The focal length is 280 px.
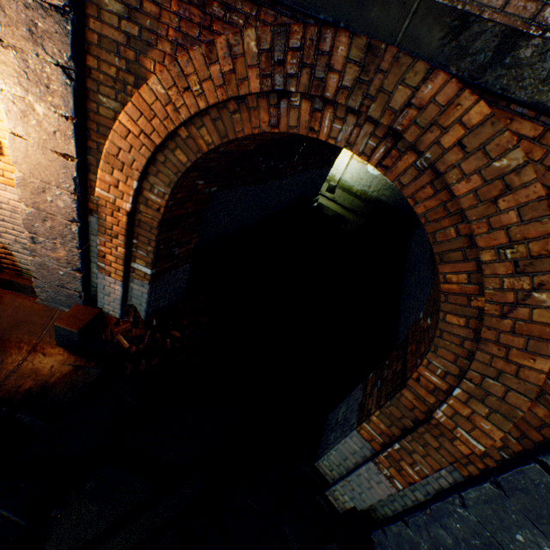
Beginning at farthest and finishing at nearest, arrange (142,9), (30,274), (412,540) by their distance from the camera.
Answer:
(30,274), (412,540), (142,9)

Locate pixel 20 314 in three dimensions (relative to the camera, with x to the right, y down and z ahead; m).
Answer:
(-3.65, 0.57, 3.94)

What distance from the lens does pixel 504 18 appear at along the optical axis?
159 cm

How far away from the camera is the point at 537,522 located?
1991 millimetres

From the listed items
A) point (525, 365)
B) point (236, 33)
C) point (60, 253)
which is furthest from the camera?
point (60, 253)

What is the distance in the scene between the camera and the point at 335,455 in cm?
353

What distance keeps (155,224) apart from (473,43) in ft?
10.5

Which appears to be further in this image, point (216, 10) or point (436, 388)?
point (436, 388)

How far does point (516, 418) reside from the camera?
2000 mm

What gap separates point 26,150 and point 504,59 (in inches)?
159

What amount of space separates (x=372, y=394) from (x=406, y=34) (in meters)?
3.41

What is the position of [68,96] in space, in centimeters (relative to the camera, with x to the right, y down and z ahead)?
(-188, -162, 250)

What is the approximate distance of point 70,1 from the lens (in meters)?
2.13

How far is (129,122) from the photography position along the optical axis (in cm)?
257

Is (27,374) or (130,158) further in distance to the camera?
(27,374)

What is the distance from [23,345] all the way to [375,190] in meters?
16.6

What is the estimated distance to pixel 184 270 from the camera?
4453 millimetres

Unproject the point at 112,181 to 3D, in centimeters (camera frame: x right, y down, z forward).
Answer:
(-174, -99, 293)

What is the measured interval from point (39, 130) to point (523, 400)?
4727 millimetres

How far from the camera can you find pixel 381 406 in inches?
116

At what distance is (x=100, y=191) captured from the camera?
3008 mm

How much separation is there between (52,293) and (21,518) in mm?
2551
